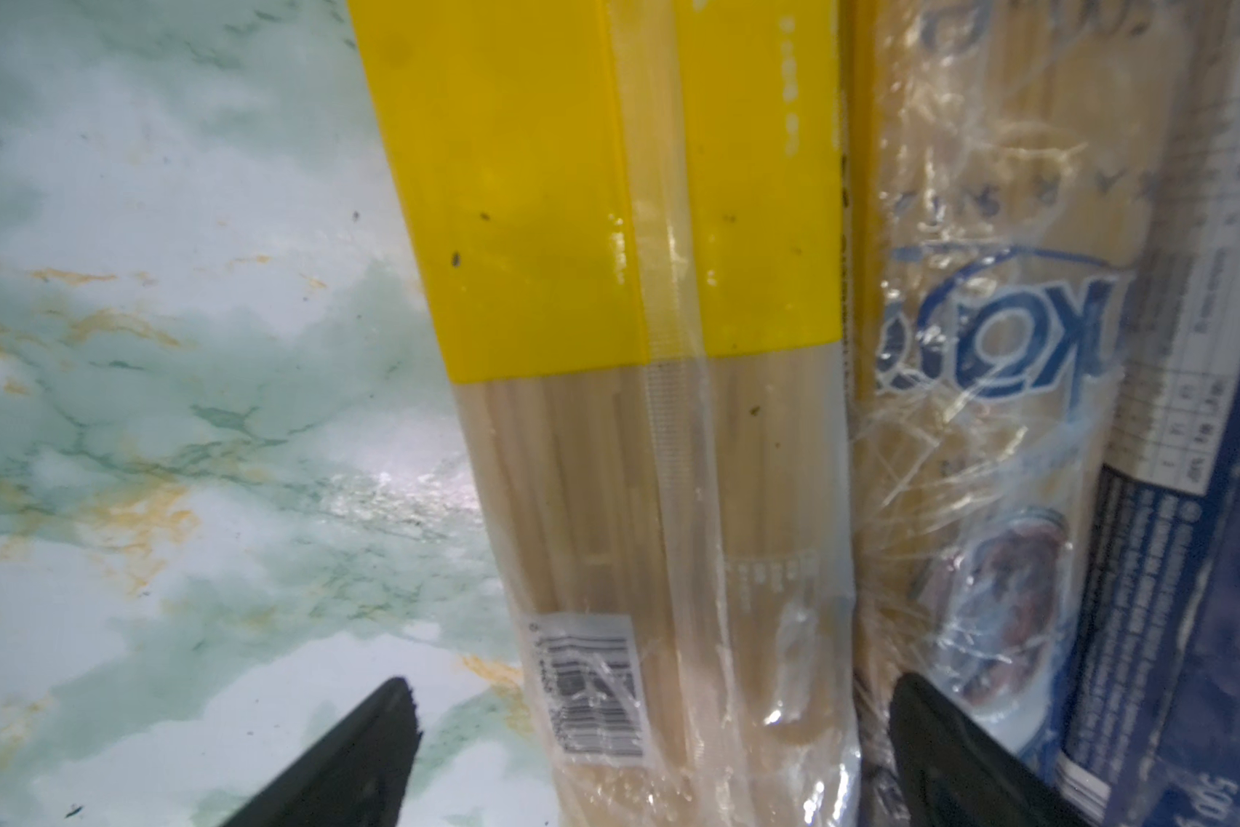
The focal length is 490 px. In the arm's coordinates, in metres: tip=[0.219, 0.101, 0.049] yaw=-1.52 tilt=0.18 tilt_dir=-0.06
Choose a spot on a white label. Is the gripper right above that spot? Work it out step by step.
White label: at (585, 646)
Spot straight below the gripper: (640, 695)
Gap right in the image ≈ -0.012 m
Gap up in the image ≈ 0.009 m
Image right, in the arm's axes = (cos(yaw), sin(yaw)) = (cos(-1.52), sin(-1.52)) = (0.051, -0.999)
Image up, in the arm's axes = (-sin(yaw), cos(yaw)) = (0.999, 0.051)
Move = gap right * image right + gap up * image up = -0.012 * (0.051, -0.999) + 0.009 * (0.999, 0.051) = (0.008, 0.012) m
Target = tip + move = (0.219, 0.101) + (0.008, 0.012) = (0.227, 0.113) m
Length of the move = sqrt(0.008^2 + 0.012^2) = 0.014 m
Lined up (within 0.02 m)? 0.014 < 0.02, so yes
